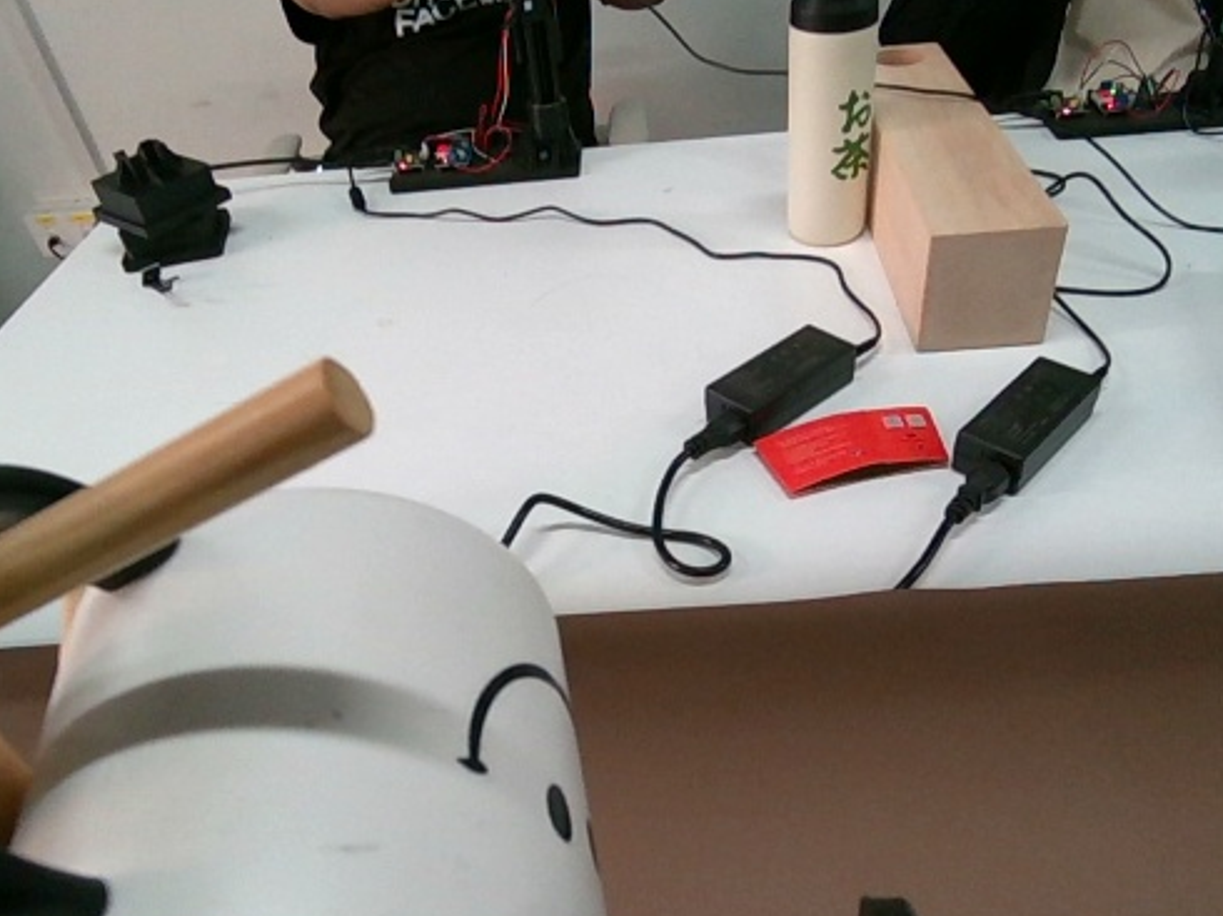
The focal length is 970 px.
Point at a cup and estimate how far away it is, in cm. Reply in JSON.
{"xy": [839, 81], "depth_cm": 73.2}
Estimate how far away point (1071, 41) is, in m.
1.271
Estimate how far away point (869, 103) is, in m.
0.754
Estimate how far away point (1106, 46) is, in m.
1.258
